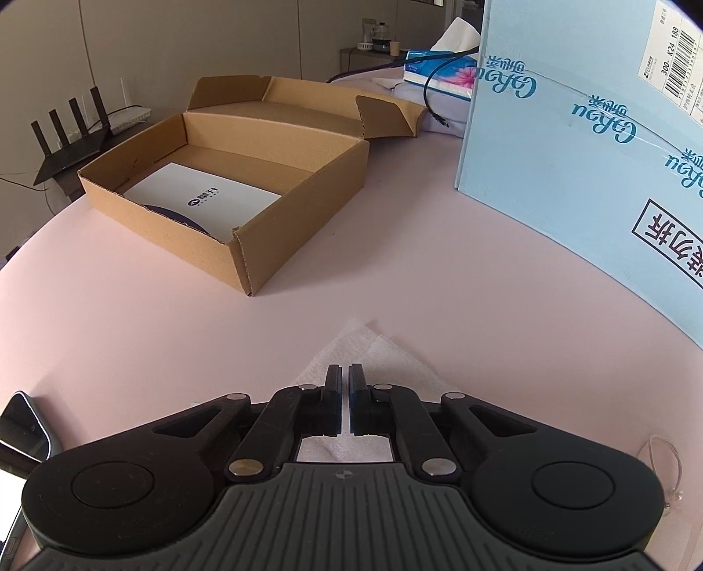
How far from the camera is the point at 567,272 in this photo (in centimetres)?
22.9

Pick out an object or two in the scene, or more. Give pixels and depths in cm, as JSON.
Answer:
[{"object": "tall light-blue carton", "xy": [571, 153], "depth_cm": 19.7}, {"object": "bag", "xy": [351, 343], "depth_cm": 19.0}, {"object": "open cardboard box", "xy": [229, 185], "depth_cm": 28.9}]

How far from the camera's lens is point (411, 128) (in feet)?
1.24

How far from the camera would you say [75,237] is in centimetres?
26.1

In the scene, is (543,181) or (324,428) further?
(543,181)

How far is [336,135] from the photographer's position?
0.905 feet

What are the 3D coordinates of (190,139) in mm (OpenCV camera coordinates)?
(-203, -207, 373)

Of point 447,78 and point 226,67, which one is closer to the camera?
point 447,78

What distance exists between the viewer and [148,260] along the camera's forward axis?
0.775 ft

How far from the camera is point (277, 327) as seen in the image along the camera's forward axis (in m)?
0.20

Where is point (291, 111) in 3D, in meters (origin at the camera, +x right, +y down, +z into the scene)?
(-0.065, -0.241, 0.383)

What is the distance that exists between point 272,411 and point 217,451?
0.02 metres

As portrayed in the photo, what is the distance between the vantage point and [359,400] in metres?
0.10

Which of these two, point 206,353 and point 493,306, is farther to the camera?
point 493,306

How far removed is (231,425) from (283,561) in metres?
0.04

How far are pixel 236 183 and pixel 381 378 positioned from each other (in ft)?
0.74

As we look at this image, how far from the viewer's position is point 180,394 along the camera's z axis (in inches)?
6.52

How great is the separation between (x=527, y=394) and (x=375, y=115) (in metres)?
0.28
